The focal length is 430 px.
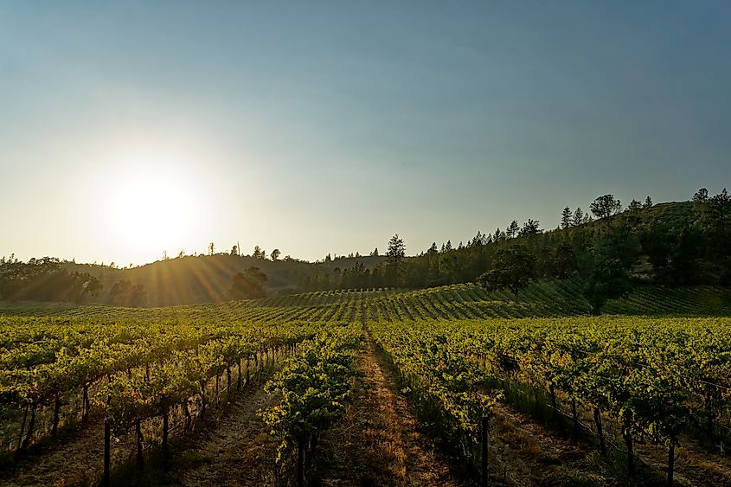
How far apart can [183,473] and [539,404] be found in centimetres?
1471

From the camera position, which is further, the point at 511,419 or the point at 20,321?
the point at 20,321

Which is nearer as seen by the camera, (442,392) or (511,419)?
(442,392)

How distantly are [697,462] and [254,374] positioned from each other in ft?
79.6

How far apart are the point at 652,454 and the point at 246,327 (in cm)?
4243

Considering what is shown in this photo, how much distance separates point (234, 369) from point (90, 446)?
17.0 metres

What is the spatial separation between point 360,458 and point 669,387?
32.7 ft

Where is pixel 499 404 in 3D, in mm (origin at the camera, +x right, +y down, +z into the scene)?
(6598, 7917, 20953)

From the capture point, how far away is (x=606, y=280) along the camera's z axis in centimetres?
7556

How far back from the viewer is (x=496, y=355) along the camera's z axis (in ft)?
86.6

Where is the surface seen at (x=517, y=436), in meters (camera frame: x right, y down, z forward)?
(5.89, 7.47, 16.48)

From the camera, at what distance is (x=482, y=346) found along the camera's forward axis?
2747cm

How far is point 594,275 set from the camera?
7769cm

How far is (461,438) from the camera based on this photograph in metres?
15.1

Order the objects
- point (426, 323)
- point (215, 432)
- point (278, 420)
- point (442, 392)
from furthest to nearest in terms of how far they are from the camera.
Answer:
point (426, 323) > point (215, 432) > point (442, 392) > point (278, 420)

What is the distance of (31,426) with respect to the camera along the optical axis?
581 inches

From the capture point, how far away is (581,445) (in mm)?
15523

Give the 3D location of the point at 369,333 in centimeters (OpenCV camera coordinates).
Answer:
(61, 1270, 6009)

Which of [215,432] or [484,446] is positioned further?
[215,432]

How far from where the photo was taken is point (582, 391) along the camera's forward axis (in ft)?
47.5

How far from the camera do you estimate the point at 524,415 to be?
1948cm

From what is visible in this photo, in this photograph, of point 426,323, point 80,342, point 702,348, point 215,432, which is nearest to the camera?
point 215,432

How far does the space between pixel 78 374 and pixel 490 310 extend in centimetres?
6763
